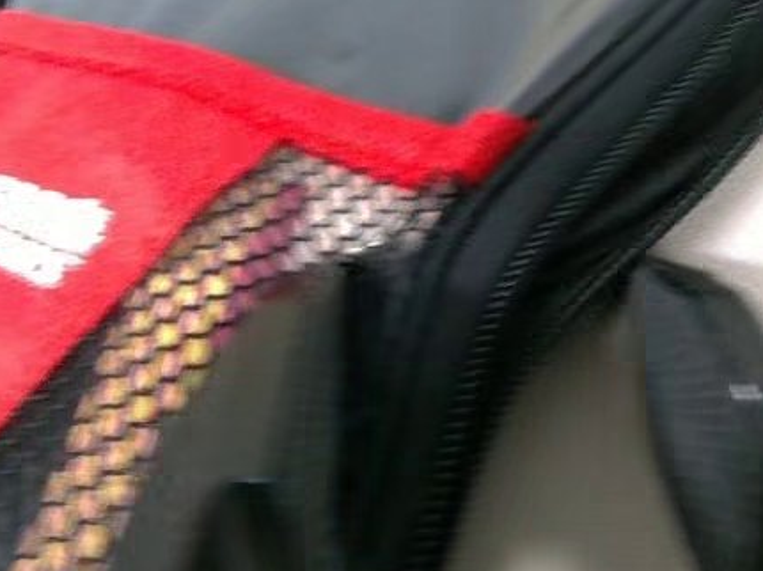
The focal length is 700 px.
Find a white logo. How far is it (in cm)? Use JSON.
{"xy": [38, 233], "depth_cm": 11.1}
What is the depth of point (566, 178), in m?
0.085
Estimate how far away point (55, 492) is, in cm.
8.4
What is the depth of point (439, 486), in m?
0.081
